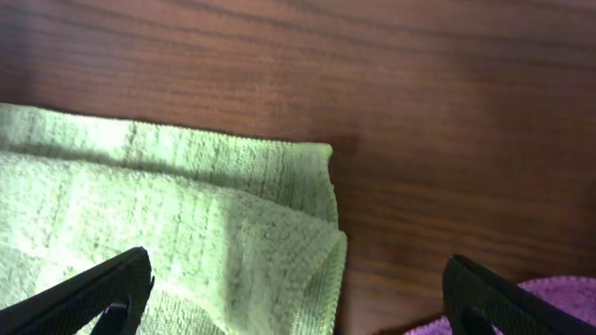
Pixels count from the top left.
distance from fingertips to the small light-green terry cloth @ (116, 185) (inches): 4.5
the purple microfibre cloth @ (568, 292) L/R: right
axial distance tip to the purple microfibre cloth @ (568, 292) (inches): 0.7
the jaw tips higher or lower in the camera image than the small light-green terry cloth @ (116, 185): lower
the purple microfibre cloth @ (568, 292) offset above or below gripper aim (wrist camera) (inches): 1.0 down
